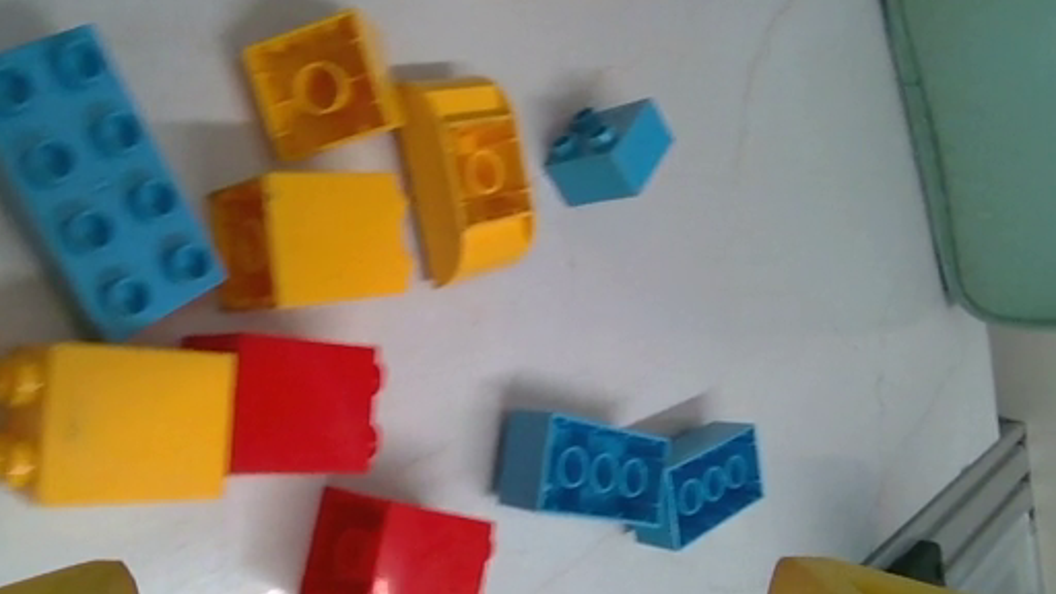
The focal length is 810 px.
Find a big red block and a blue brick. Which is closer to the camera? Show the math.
Big red block: pixel (392, 568), depth: about 20.4 cm
Blue brick: pixel (54, 126), depth: about 16.9 cm
Depths: 16.9 < 20.4
Closer: blue brick
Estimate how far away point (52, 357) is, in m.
0.156
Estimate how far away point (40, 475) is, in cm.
15.3
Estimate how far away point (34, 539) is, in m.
0.180
